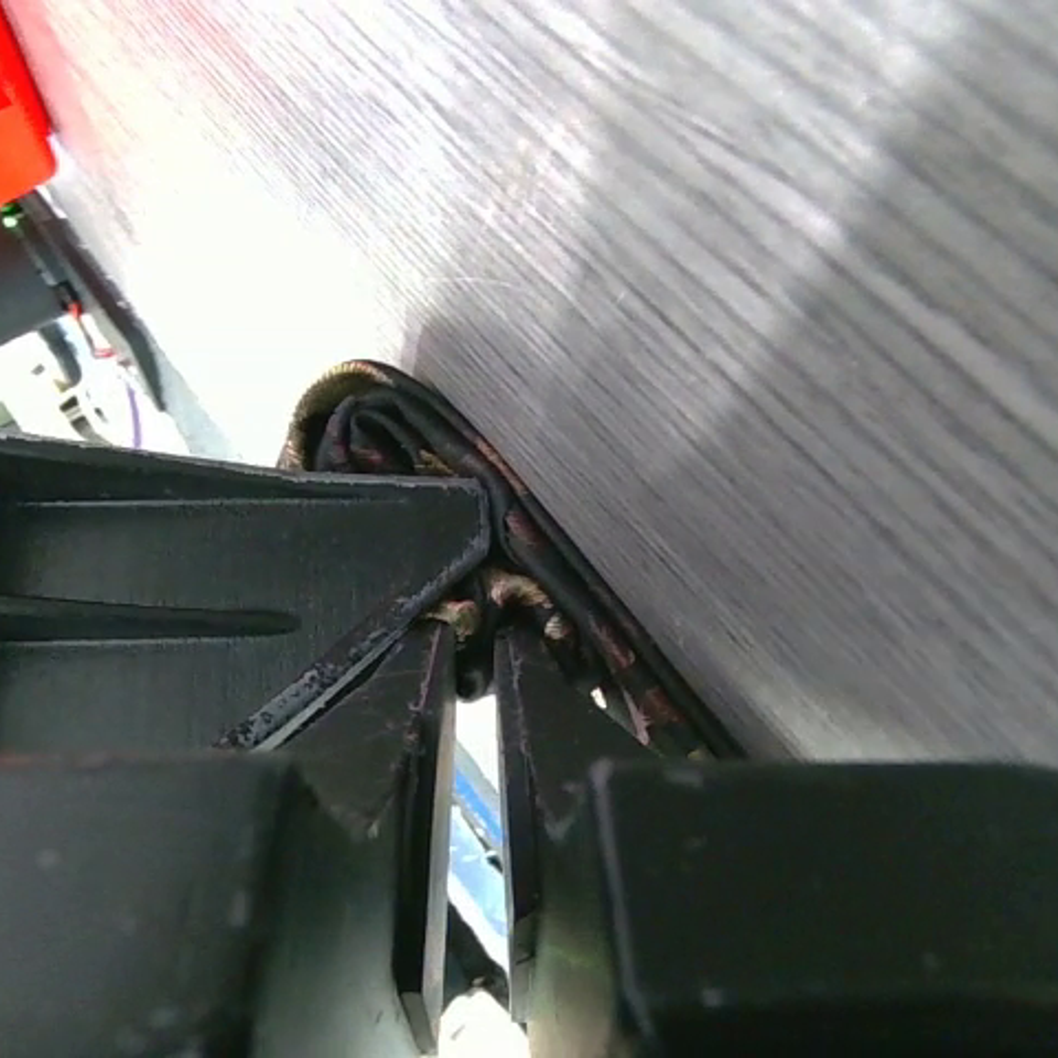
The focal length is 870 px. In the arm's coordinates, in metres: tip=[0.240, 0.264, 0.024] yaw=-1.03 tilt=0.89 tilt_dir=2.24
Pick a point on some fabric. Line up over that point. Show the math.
Fabric: at (366, 419)
Where the gripper would land: (545, 585)
Gap right in the image ≈ -0.033 m
Gap up in the image ≈ 0.025 m
Image right, in the arm's axes = (cos(yaw), sin(yaw)) = (cos(-1.03), sin(-1.03)) = (0.515, -0.857)
Image up, in the arm's axes = (-sin(yaw), cos(yaw)) = (0.857, 0.515)
Move = gap right × image right + gap up × image up = -0.033 × (0.515, -0.857) + 0.025 × (0.857, 0.515) = (0.004, 0.041) m
New position = tip + move = (0.240, 0.264) + (0.004, 0.041) = (0.244, 0.305) m
Length of the move = √(0.004² + 0.041²) = 0.041 m
Lined up before moving (within 0.02 m)? 0.041 ≥ 0.02, so no
